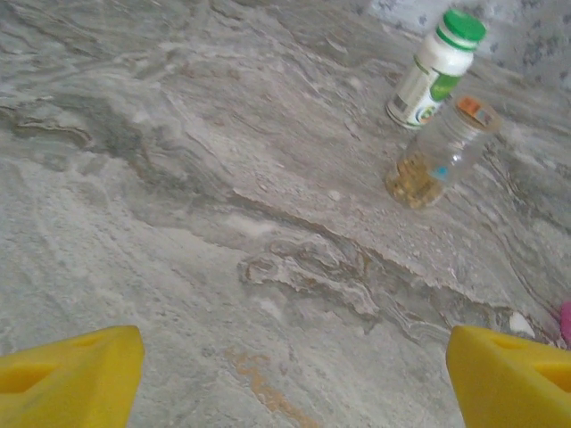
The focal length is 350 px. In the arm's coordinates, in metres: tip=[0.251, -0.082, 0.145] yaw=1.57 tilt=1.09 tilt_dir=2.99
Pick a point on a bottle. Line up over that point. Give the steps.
Bottle: at (434, 71)
Where the gripper would land: (231, 407)
Gap right in the picture ≈ 0.151 m
Gap up in the picture ≈ 0.268 m
Picture right, in the arm's axes = (cos(yaw), sin(yaw)) = (cos(1.57), sin(1.57)) = (0.001, 1.000)
Picture up, in the arm's axes = (-sin(yaw), cos(yaw)) = (-1.000, 0.001)
Move = gap right · picture right + gap up · picture up = 0.151 · (0.001, 1.000) + 0.268 · (-1.000, 0.001) = (-0.268, 0.151) m
New position = tip + move = (0.251, -0.082) + (-0.268, 0.151) = (-0.017, 0.069) m
Distance to move = √((-0.268)² + 0.151²) = 0.308 m
Lined up to begin with (within 0.02 m)? 0.308 ≥ 0.02, so no
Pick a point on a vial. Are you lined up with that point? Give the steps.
Vial: at (439, 160)
Where the gripper would land: (231, 407)
Gap right in the picture ≈ 0.133 m
Gap up in the picture ≈ 0.161 m
Picture right, in the arm's axes = (cos(yaw), sin(yaw)) = (cos(1.57), sin(1.57)) = (0.001, 1.000)
Picture up, in the arm's axes = (-sin(yaw), cos(yaw)) = (-1.000, 0.001)
Move = gap right · picture right + gap up · picture up = 0.133 · (0.001, 1.000) + 0.161 · (-1.000, 0.001) = (-0.161, 0.133) m
New position = tip + move = (0.251, -0.082) + (-0.161, 0.133) = (0.090, 0.051) m
Distance to move = √((-0.161)² + 0.133²) = 0.209 m
Lined up (within 0.02 m)? 0.209 ≥ 0.02, so no
